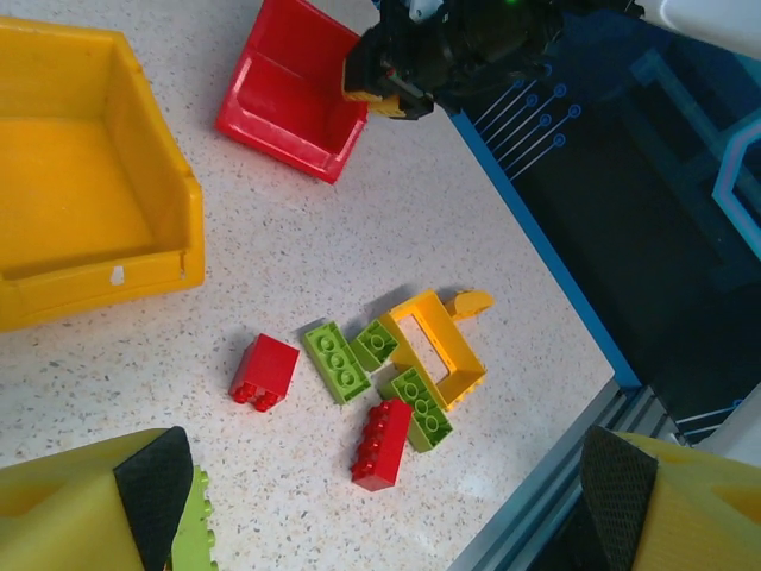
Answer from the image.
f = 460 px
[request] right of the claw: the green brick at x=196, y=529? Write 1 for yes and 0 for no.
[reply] 0
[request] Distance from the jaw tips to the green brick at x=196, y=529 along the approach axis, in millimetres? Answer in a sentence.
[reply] Looking down the gripper's axis, the fingertips are behind the green brick at x=196, y=529 by 92 millimetres.
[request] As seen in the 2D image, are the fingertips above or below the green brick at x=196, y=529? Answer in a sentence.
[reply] The fingertips appear above the green brick at x=196, y=529 in the 2D image.
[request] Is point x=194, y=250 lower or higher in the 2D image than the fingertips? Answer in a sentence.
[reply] Point x=194, y=250 is higher in the 2D image.
